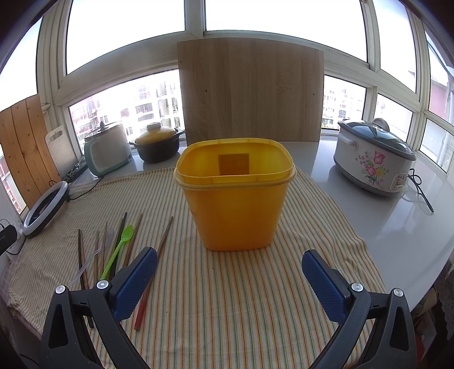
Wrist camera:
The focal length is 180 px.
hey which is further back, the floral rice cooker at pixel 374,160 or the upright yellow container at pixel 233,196 The floral rice cooker.
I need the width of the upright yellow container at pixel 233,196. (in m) ~0.116 m.
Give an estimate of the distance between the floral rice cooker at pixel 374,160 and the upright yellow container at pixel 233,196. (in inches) ~14.8 in.
